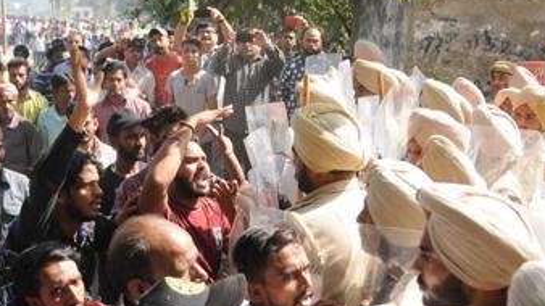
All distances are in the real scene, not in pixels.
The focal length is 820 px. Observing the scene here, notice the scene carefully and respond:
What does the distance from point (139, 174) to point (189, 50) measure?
373cm

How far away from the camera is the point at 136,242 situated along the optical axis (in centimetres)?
251

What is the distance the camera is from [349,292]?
2.89m

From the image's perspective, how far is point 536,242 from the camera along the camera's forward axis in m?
2.02

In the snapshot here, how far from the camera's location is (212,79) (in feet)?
24.8

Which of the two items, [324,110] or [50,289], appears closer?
[50,289]

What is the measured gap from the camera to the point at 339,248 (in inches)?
117

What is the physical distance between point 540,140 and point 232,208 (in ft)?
5.24

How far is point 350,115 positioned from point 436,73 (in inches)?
172

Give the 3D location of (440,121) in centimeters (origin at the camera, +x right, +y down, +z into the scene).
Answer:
(78, -15, 386)

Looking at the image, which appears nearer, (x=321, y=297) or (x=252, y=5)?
(x=321, y=297)

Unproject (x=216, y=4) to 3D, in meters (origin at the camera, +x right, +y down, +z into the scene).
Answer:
(-0.69, -1.85, 10.10)

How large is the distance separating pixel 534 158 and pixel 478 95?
4.12 ft

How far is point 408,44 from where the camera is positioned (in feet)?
25.2

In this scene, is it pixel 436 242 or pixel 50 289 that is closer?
pixel 436 242

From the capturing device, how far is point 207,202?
386 cm

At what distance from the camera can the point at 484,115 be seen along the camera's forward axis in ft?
13.6

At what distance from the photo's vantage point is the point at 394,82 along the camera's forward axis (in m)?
5.03

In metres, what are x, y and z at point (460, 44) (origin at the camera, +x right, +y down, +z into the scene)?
(1.75, -1.02, 7.74)

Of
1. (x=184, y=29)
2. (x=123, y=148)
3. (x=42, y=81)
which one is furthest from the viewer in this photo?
(x=42, y=81)

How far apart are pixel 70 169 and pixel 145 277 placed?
128 cm

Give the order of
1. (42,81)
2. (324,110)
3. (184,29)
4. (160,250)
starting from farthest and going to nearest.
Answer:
(42,81) → (184,29) → (324,110) → (160,250)

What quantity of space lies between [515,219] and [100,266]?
6.64 ft
